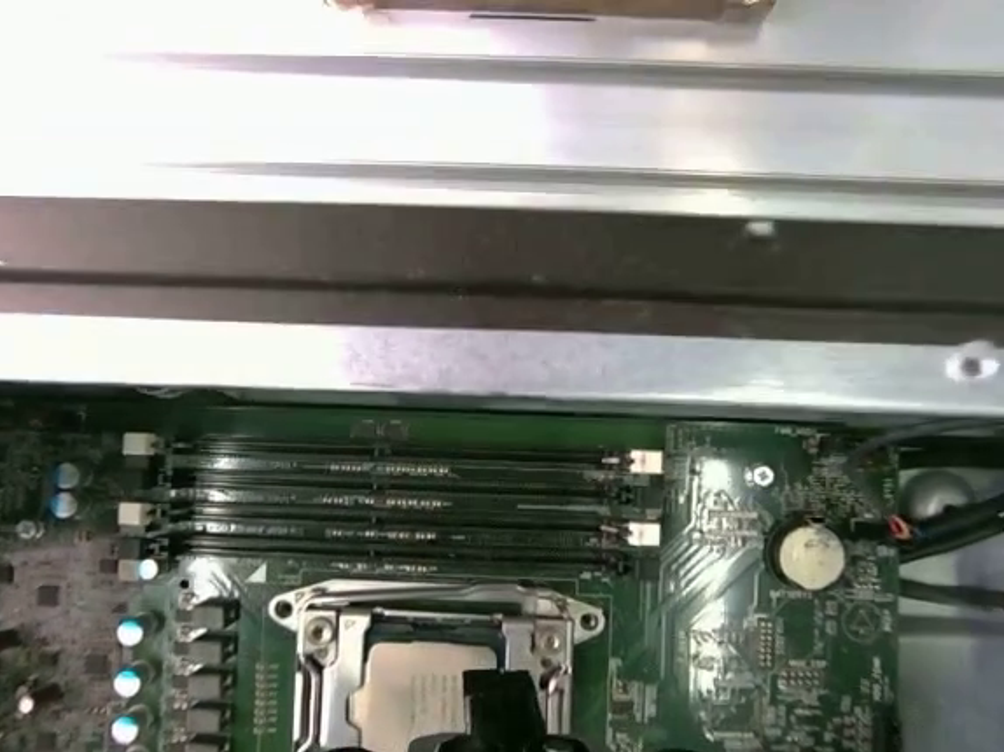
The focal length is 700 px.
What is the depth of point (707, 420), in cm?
21.6
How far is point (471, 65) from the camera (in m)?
0.245
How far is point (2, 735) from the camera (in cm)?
21.3
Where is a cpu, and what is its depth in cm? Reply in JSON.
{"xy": [401, 702], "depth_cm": 20.5}
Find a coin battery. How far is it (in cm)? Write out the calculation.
Pixel: (810, 553)
Endpoints: (792, 526), (824, 589)
Span in pixels = √((824 − 792)² + (589 − 526)²) = 71 px
Actual span ≈ 2.1 cm
Depth = focal length × actual span / span in pixels = 700 × 2.1 / 71 = 20.7 cm
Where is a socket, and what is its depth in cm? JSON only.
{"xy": [324, 656], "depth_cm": 21.1}
